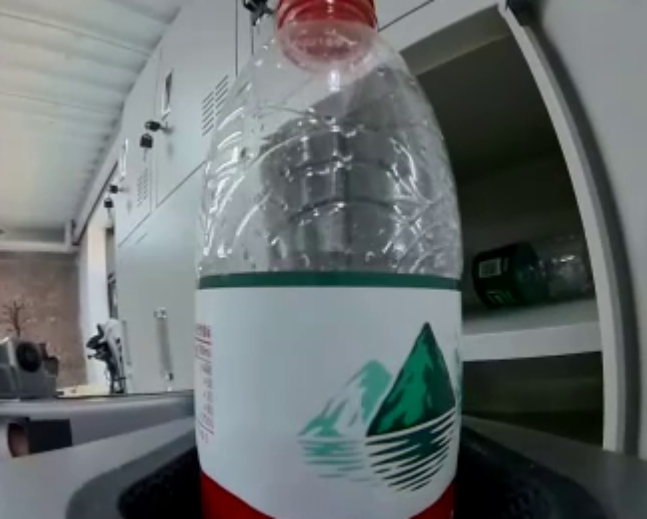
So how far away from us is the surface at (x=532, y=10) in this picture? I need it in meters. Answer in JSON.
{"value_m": 0.130}
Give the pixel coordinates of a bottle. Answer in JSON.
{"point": [330, 410]}
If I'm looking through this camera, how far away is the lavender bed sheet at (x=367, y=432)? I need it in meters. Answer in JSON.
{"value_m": null}
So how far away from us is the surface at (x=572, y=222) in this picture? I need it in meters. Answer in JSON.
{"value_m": 0.405}
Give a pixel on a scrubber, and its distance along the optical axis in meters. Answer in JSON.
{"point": null, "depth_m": null}
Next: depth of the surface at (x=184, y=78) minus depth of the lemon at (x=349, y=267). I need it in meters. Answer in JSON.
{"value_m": null}
